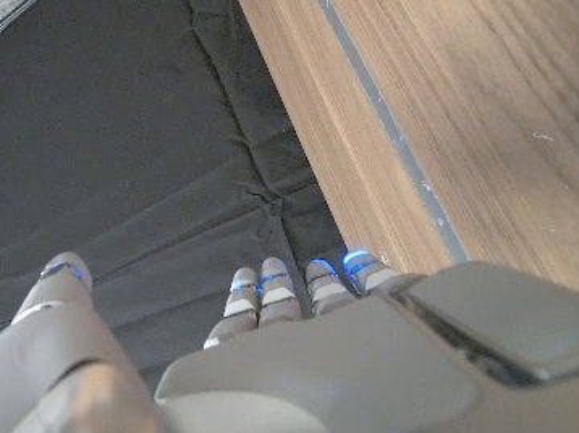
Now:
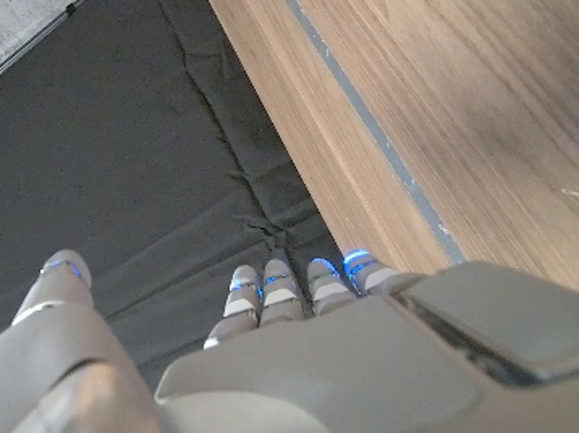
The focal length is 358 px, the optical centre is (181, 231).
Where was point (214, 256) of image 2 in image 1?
[211, 220]
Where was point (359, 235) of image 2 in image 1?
[352, 200]
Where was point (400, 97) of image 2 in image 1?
[393, 48]
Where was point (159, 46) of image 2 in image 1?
[166, 3]
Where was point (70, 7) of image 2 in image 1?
out of view
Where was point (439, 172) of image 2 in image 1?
[425, 126]
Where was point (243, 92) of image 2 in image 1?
[249, 55]
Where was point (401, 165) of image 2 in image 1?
[392, 122]
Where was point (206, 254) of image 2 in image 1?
[202, 218]
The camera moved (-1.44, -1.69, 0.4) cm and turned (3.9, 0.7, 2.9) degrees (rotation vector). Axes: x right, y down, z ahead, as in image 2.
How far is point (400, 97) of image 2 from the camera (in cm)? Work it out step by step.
In image 1: (393, 48)
Lens distortion: small, but non-square pixels can throw off triangulation
Depth ≈ 22.0 cm
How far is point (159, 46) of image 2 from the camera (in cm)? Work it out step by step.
In image 1: (166, 3)
Lens distortion: small, but non-square pixels can throw off triangulation
Depth ≈ 81.8 cm
